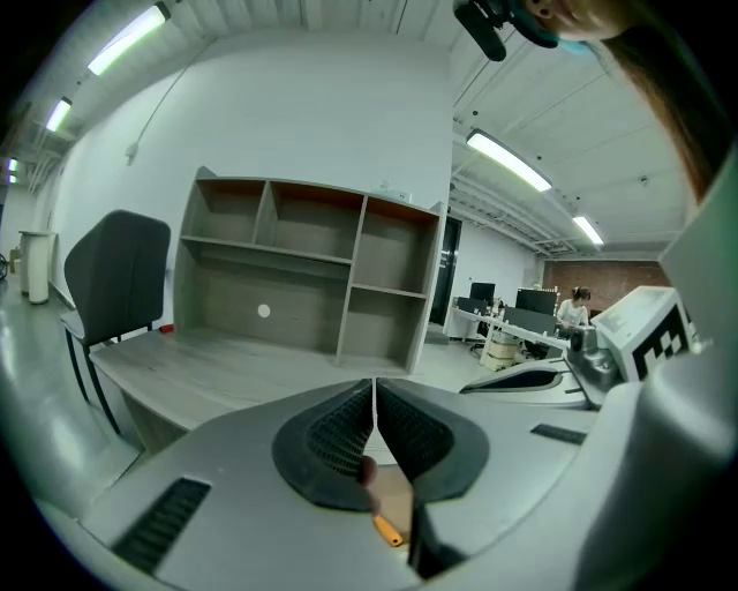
depth of pixel [419, 223]: 0.613 m
pixel [401, 397] distance from viewpoint: 0.077 m
measured depth of pixel [490, 321]: 2.411 m
depth reading for pixel [488, 210]: 3.047 m
